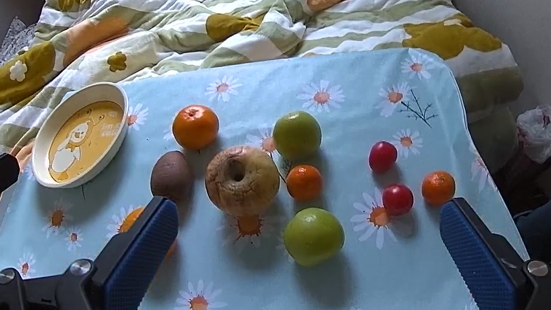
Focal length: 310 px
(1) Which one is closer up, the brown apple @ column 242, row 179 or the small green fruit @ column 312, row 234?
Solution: small green fruit
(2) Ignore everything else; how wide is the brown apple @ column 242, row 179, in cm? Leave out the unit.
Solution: 7.3
